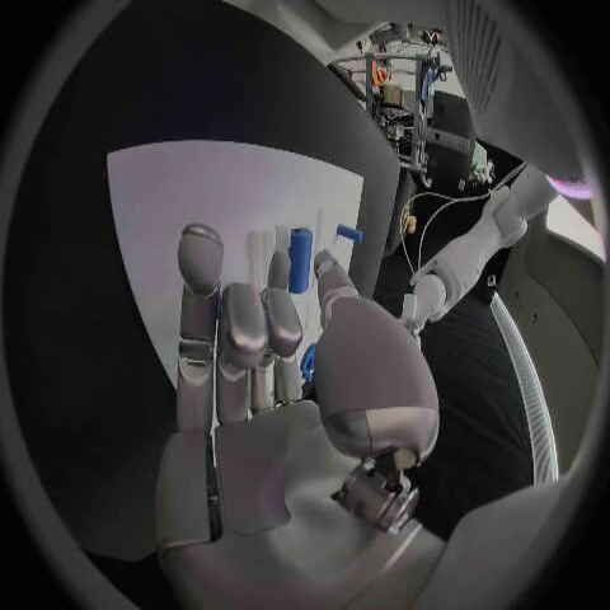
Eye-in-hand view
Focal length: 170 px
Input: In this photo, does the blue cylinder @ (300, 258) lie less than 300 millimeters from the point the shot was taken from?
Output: Yep
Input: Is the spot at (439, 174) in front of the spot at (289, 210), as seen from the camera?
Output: Nope
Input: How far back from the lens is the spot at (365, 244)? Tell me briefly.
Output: Estimated at 461 millimeters.
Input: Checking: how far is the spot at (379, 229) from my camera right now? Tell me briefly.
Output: 541 millimeters.
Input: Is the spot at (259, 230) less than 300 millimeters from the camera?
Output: Yep
